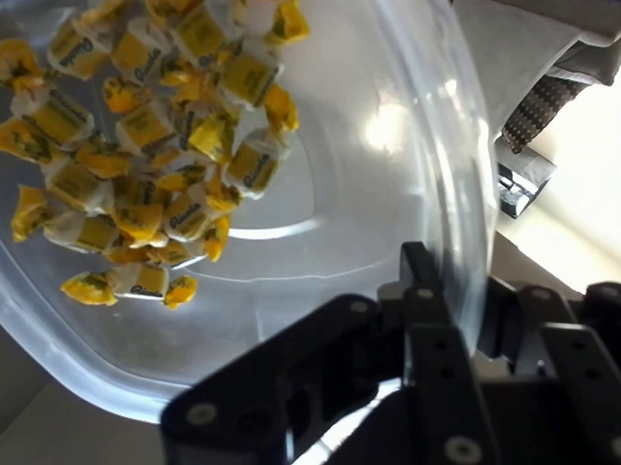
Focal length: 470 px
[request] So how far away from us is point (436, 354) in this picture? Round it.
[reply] 9cm
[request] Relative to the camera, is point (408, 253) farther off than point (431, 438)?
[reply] Yes
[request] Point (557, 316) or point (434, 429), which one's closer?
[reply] Point (434, 429)
